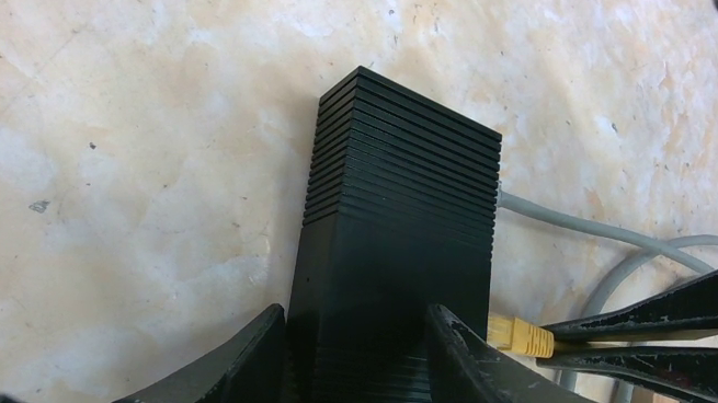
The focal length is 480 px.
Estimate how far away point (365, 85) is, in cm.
15.3
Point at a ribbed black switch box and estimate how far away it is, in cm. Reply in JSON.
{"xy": [394, 256], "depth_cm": 15.0}
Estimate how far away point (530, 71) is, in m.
0.242
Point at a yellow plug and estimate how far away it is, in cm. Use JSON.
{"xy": [513, 335], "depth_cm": 18.4}
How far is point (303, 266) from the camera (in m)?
0.154
